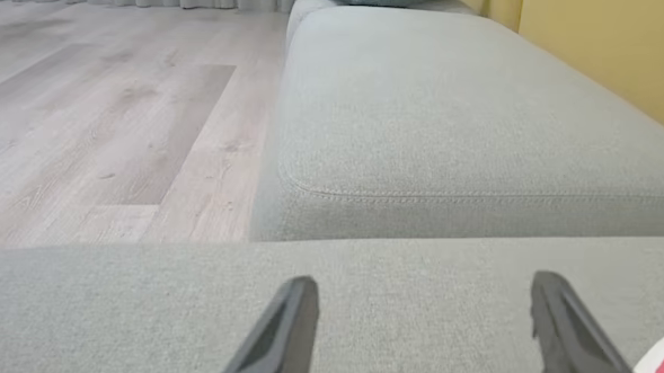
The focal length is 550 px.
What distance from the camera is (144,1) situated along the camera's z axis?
11.738 feet

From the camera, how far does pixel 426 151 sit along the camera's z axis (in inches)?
23.22

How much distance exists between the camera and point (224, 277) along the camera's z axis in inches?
13.78

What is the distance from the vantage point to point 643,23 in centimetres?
87.6

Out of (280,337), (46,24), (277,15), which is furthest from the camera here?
(277,15)

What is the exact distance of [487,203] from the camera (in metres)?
0.543

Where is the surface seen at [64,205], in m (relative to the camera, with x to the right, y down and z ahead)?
(-0.546, 0.044, 1.234)

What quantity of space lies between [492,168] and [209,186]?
2.866 feet

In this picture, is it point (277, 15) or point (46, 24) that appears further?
point (277, 15)

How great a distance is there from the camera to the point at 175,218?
1.192 meters

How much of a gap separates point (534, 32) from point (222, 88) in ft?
3.654

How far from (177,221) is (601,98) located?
2.733ft

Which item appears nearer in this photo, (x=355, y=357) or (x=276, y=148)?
(x=355, y=357)

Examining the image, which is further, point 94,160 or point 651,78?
point 94,160

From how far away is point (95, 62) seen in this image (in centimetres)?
231.3

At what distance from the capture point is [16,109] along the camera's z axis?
1785 millimetres

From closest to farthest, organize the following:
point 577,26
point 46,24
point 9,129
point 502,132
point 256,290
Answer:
point 256,290 → point 502,132 → point 577,26 → point 9,129 → point 46,24

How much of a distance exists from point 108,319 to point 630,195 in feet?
1.641

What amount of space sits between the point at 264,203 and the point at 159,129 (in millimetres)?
1145

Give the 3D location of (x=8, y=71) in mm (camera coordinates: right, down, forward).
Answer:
(-1130, -399, 2168)

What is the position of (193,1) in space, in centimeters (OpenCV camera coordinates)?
(-81.1, -110.1, 359.3)

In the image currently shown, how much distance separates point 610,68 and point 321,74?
53.9 centimetres

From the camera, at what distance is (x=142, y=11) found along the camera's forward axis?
338.1 centimetres
